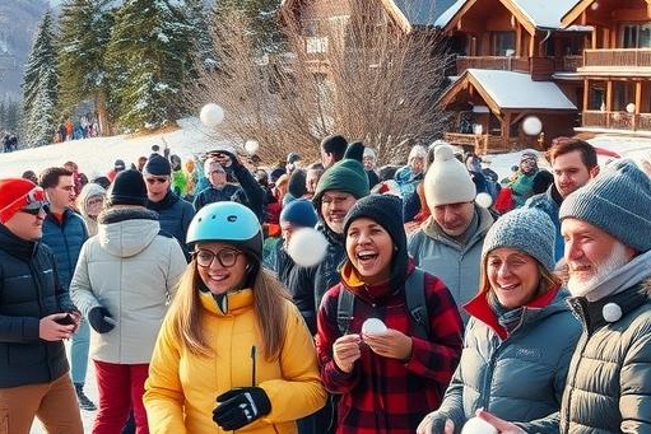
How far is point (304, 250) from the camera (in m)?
4.922
